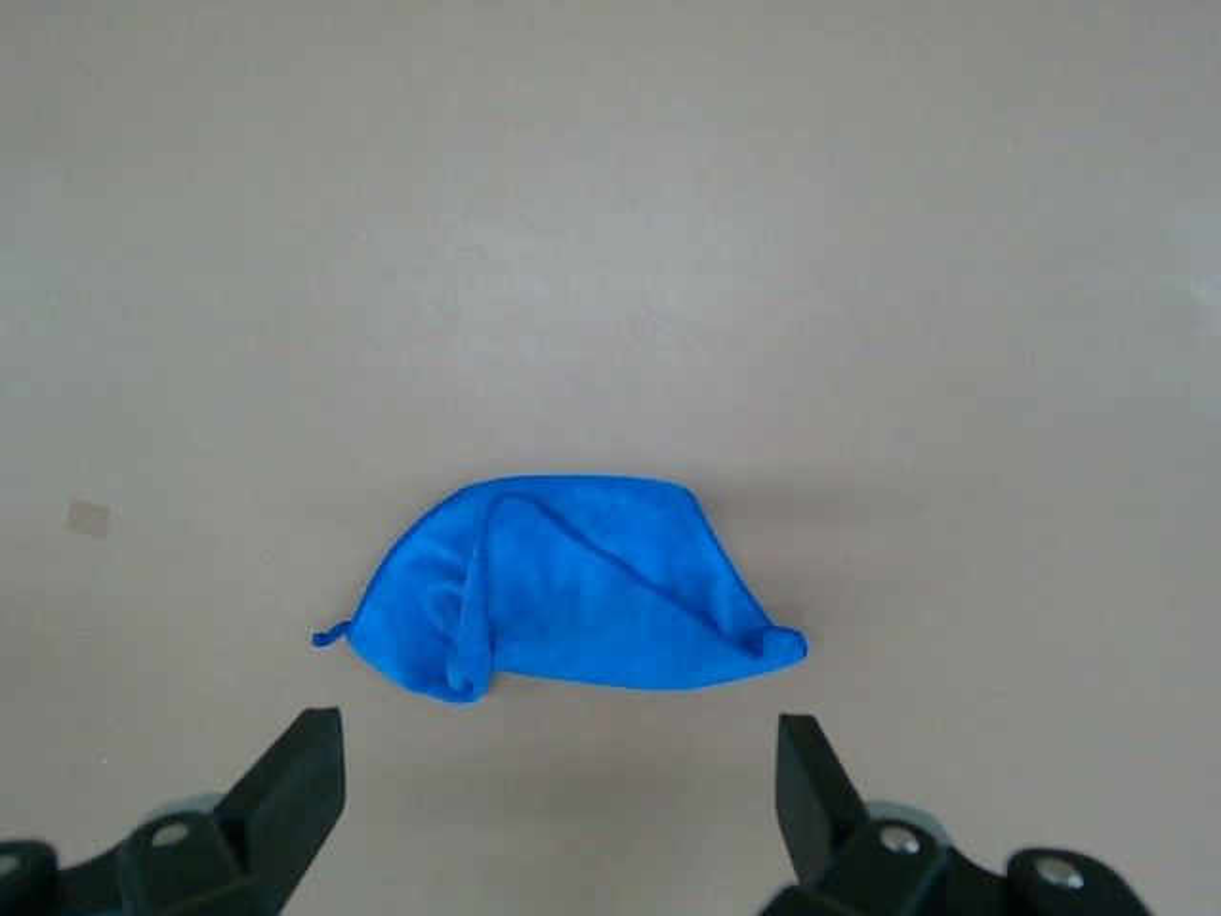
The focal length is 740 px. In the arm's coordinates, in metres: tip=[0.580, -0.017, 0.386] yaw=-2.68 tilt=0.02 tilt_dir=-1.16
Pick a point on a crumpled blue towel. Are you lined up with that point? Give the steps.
Crumpled blue towel: at (563, 590)
Going straight down, the gripper lands at: (595, 495)
Error right in the picture ≈ -0.026 m
Error up in the picture ≈ -0.072 m
Picture right, in the arm's axes = (cos(yaw), sin(yaw)) = (cos(-2.68), sin(-2.68)) = (-0.895, -0.445)
Picture up, in the arm's axes = (-sin(yaw), cos(yaw)) = (0.445, -0.895)
Move = error right × picture right + error up × picture up = -0.026 × (-0.895, -0.445) + (-0.072) × (0.445, -0.895) = (-0.009, 0.076) m
New position = tip + move = (0.580, -0.017) + (-0.009, 0.076) = (0.571, 0.059) m
Distance to move = √((-0.009)² + 0.076²) = 0.077 m
Lined up (within 0.02 m)? 0.077 ≥ 0.02, so no
